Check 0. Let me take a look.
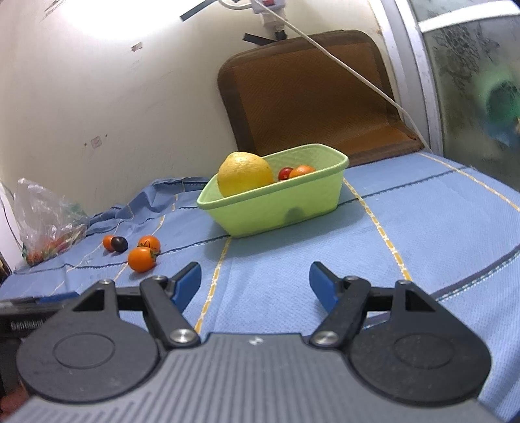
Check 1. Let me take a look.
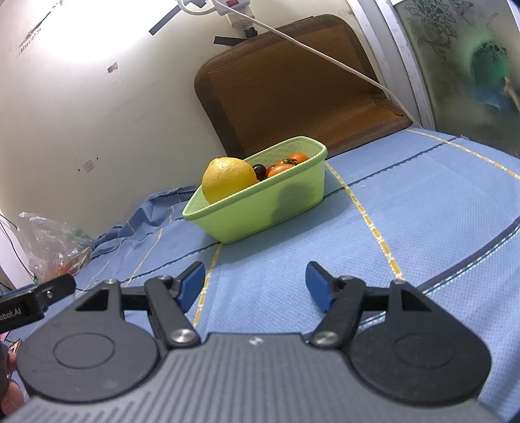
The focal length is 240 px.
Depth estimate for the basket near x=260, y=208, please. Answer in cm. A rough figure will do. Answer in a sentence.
That's 25 centimeters.
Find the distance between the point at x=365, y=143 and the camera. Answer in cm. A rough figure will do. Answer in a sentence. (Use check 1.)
That's 37 centimeters.
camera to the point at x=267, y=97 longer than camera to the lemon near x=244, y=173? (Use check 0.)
yep
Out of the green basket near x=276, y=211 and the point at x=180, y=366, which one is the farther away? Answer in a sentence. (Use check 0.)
I'd go with the green basket near x=276, y=211.
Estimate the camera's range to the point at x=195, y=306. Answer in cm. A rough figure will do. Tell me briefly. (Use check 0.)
About 19 centimeters from the camera.
